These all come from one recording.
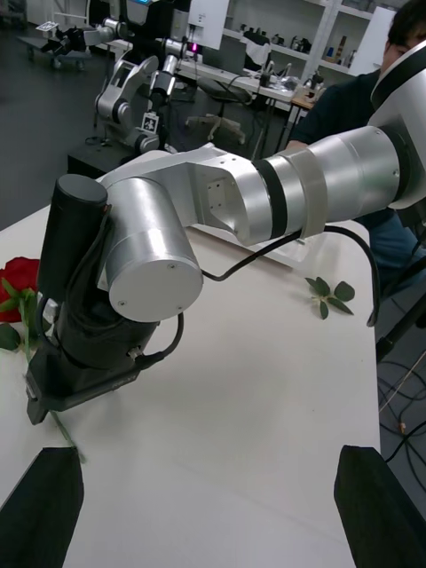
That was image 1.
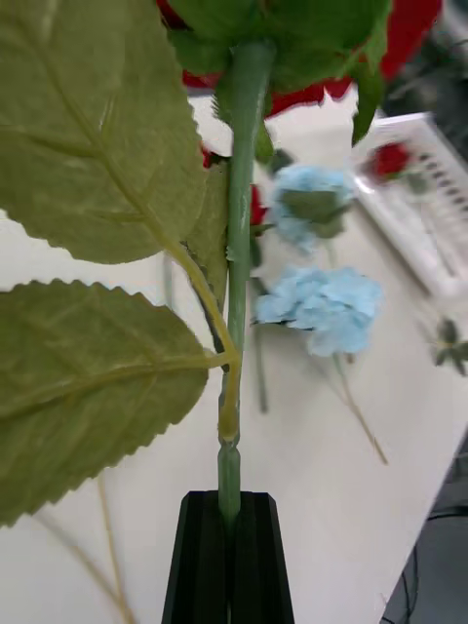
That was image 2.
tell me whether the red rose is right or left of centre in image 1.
Left.

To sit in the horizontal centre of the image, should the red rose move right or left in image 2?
Left.

